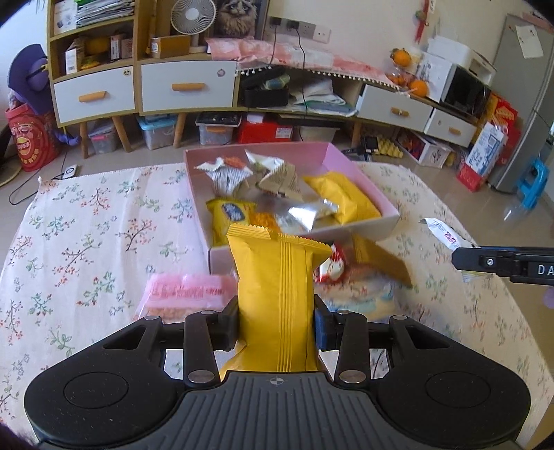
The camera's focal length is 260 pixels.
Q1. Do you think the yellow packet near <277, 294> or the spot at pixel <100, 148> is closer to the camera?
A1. Looks like the yellow packet near <277, 294>.

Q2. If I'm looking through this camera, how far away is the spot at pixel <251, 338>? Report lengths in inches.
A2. 4.5 in.

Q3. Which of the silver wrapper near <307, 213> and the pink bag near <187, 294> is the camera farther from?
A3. The silver wrapper sits farther back.

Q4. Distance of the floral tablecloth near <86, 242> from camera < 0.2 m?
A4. Nope.

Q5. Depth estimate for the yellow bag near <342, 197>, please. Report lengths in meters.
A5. It's roughly 0.328 m from the lens.

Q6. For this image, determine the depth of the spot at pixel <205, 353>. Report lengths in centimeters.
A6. The spot at pixel <205, 353> sits about 7.1 cm away.

